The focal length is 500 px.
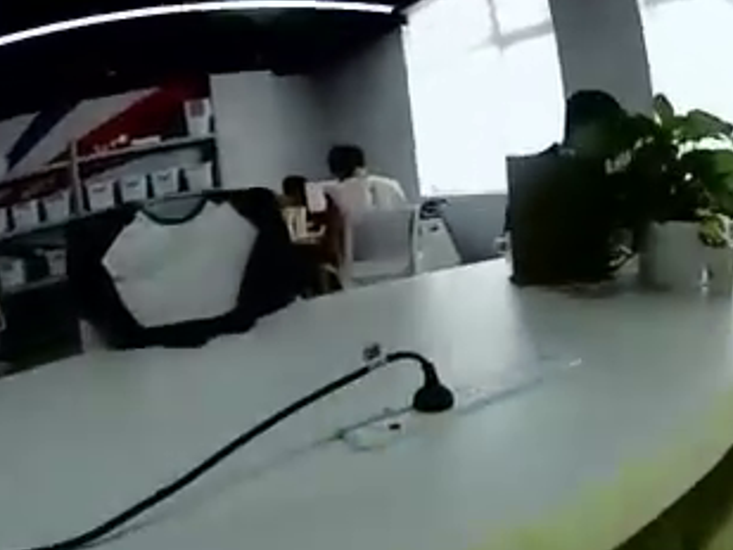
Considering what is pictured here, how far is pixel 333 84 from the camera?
17.730 ft

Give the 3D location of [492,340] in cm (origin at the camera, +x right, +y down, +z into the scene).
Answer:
(16.0, 8.0, 61.8)

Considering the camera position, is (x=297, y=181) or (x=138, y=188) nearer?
(x=297, y=181)

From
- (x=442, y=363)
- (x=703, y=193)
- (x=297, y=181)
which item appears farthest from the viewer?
(x=297, y=181)

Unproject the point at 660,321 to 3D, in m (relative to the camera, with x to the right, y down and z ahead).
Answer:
(0.418, 0.051, 0.621)

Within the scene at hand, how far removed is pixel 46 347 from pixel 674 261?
194.52 inches

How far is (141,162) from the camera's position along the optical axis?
4571 millimetres

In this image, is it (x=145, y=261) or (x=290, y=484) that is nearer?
(x=290, y=484)

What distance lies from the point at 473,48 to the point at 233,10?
86.49 inches

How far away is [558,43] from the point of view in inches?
107.44

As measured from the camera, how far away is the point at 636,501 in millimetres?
148

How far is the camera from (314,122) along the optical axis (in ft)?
17.843

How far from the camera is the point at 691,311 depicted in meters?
0.652

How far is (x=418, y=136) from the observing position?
4.268m

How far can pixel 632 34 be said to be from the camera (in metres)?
2.253

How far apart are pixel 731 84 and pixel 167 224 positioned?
2.528 metres

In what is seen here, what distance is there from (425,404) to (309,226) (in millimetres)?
2762

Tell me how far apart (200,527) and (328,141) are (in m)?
5.504

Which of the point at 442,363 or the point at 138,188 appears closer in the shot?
the point at 442,363

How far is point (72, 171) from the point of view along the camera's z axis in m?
4.144

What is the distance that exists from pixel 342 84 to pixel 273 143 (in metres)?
1.012

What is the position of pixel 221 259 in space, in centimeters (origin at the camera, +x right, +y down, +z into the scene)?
(-29.5, -3.7, 99.4)

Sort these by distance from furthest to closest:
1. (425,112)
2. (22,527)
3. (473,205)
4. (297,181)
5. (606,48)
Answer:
(425,112) > (297,181) > (606,48) > (473,205) > (22,527)
